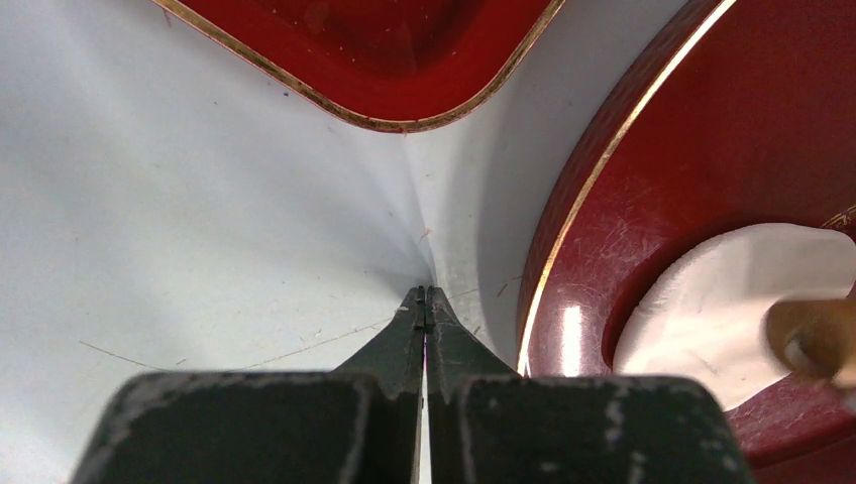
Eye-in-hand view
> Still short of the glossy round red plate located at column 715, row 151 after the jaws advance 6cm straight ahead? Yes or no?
No
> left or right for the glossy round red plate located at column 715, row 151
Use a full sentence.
To bring the tool in line with the glossy round red plate located at column 715, row 151, nudge it right.
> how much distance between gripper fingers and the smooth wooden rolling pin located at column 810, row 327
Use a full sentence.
The distance from the fingertips to the smooth wooden rolling pin located at column 810, row 327 is 15.2cm.
